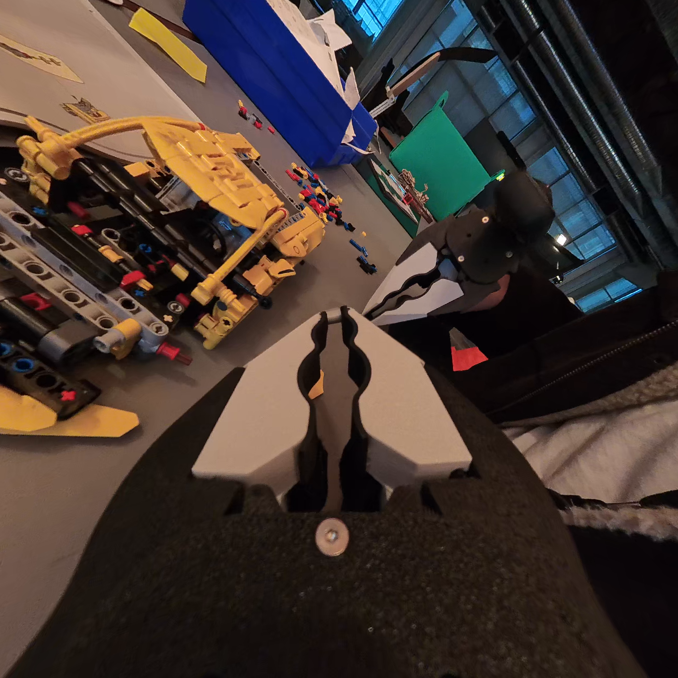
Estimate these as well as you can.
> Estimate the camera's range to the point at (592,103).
4290 millimeters
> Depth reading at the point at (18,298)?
100 millimeters
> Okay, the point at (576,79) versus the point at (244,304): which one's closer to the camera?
the point at (244,304)
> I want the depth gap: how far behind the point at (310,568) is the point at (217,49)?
371 millimeters
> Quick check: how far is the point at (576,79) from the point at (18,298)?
6723 millimeters
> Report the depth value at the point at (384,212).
680 millimeters
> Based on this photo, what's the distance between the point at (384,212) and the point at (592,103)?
6109 millimeters
